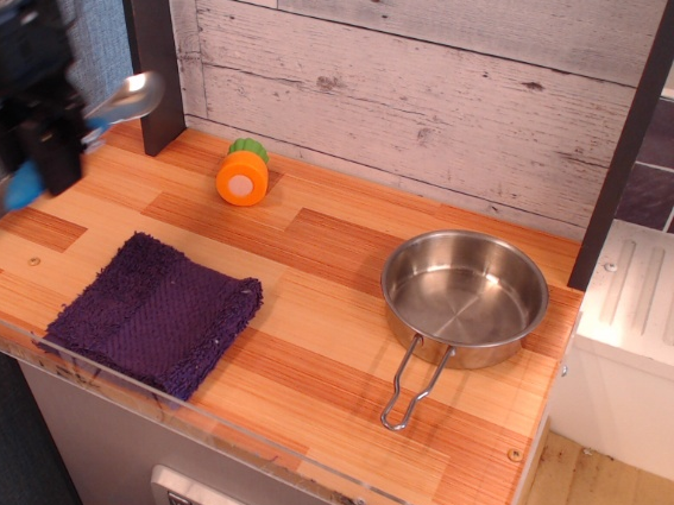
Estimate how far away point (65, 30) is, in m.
0.385
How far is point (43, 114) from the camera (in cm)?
37.9
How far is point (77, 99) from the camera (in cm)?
36.6
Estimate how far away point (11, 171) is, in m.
0.426
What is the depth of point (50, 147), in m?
0.387
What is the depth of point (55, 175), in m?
0.401
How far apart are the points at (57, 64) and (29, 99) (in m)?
0.031
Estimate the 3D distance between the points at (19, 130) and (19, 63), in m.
0.060
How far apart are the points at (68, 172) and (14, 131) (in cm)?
4.0
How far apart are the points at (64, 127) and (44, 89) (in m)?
0.021
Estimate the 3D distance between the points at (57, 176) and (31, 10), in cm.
8.7
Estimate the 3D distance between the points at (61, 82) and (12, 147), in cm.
6.5
